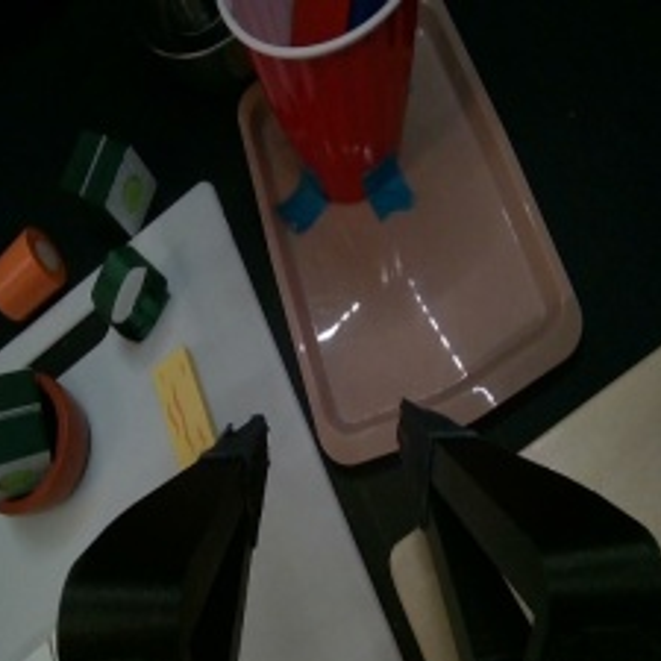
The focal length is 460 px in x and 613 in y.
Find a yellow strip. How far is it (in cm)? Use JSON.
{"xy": [180, 398], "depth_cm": 28.4}
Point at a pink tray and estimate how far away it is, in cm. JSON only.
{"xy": [448, 298], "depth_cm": 26.4}
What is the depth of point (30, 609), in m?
0.288
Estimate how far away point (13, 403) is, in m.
0.267
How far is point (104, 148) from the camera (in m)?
0.316
